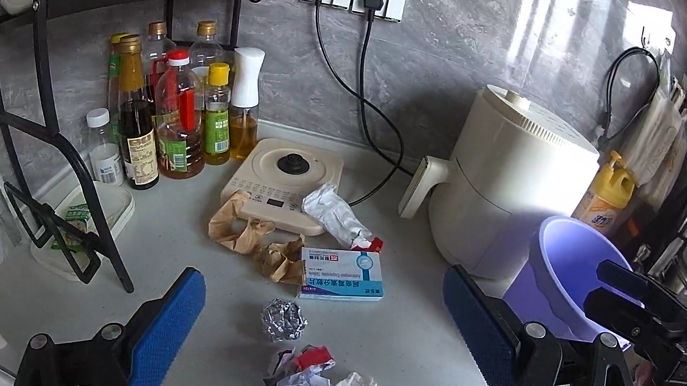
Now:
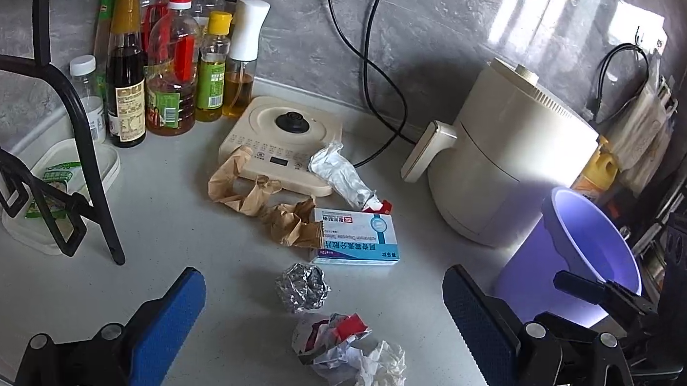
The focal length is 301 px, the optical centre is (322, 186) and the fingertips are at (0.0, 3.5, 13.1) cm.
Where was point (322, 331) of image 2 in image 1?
[285, 359]
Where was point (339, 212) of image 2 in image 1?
[325, 251]
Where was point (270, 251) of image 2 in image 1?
[260, 286]
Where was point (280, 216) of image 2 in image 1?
[269, 255]
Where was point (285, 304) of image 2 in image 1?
[265, 334]
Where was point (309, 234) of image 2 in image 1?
[295, 272]
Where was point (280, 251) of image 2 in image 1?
[269, 286]
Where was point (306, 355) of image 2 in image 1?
[268, 379]
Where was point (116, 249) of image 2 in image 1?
[125, 279]
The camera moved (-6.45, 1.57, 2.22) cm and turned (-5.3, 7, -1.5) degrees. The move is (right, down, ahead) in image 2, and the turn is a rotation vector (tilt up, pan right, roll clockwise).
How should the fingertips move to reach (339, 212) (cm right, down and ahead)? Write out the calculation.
In image 1: (325, 251)
Lens distortion: small
Without the rotation = (325, 251) rotated by (5.3, -7, 1.5) degrees = (287, 222)
Shift in x = 287 − 339 = -52 px
Pixels from centre = 287 − 322 = -35 px
Depth = (focal length × move right − pixels from centre × move ahead) ÷ shift = (301 × (-6.45) − (-35) × 2.22) ÷ (-52) = (-1941.45 − (-77.7)) ÷ (-52) = -1863.75 ÷ (-52) = 35.8 cm
Right of the camera = (x − centre x) × depth ÷ focal length = (339 − 322) × 35.8 ÷ 301 = 2.0 cm
Down from the camera = (y − centre y) × depth ÷ focal length = (212 − 186) × 35.8 ÷ 301 = 3.1 cm
From the fingertips = (right, down, depth) − fingertips = (2.0, 3.1, 35.8) − (0.0, 3.5, 13.1) = (2.0, -0.4, 22.7) cm
Is that point where the fingertips would close? no
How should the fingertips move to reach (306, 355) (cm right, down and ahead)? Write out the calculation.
In image 1: (268, 379)
Lens distortion: too large to triangulate
Depth ≈ 20.1 cm
Right of the camera ≈ -1.2 cm
Down from the camera ≈ 12.8 cm
From the fingertips = (right, down, depth) − fingertips = (-1.2, 12.8, 20.1) − (0.0, 3.5, 13.1) = (-1.2, 9.3, 7.0) cm
Is that point where the fingertips would close? no
